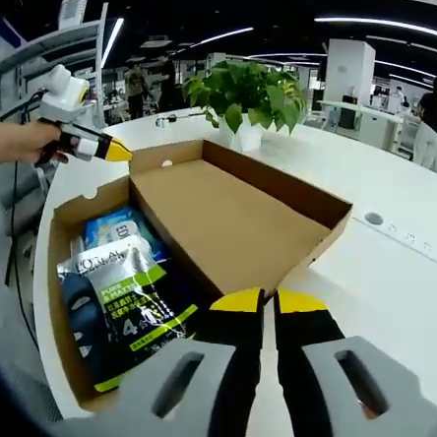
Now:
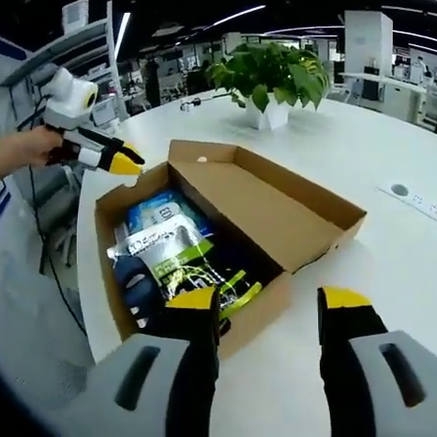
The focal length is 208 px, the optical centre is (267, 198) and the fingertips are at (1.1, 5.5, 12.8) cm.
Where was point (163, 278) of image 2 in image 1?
[109, 304]
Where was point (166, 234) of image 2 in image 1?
[118, 255]
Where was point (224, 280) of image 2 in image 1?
[173, 314]
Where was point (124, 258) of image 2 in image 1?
[72, 276]
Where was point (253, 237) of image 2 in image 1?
[201, 267]
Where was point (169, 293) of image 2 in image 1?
[114, 322]
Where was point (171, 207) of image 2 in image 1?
[129, 225]
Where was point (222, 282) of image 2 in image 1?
[171, 317]
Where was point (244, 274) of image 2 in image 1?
[196, 309]
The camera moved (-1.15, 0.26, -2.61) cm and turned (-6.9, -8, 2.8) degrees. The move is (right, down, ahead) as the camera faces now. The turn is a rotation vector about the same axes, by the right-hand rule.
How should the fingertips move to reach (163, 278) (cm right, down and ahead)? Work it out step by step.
In image 1: (109, 304)
Lens distortion: too large to triangulate
Depth by eye ≈ 18.1 cm
Right of the camera ≈ -10.5 cm
Down from the camera ≈ 8.1 cm
Offset = (right, down, depth) - fingertips = (-10.5, 8.1, 18.1) - (1.1, 5.5, 12.8) = (-11.6, 2.6, 5.3) cm
Would closing now pinch that exact spot? no
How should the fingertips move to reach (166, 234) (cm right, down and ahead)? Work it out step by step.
In image 1: (118, 255)
Lens distortion: too large to triangulate
Depth by eye ≈ 23.7 cm
Right of the camera ≈ -12.7 cm
Down from the camera ≈ 4.6 cm
Offset = (right, down, depth) - fingertips = (-12.7, 4.6, 23.7) - (1.1, 5.5, 12.8) = (-13.8, -0.9, 10.9) cm
Would closing now pinch that exact spot? no
